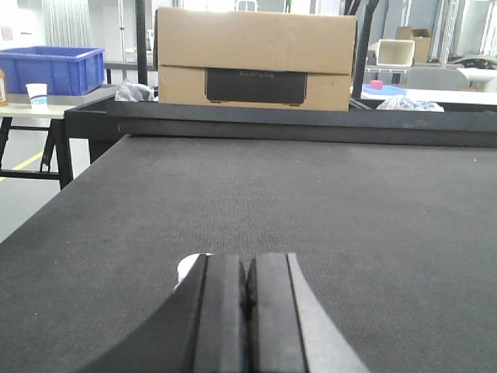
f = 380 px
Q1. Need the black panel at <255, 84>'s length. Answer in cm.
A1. 26

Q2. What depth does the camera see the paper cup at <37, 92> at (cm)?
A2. 144

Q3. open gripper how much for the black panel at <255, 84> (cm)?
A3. 8

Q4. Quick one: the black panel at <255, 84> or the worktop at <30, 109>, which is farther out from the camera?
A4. worktop

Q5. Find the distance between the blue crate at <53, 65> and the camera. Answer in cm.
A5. 147

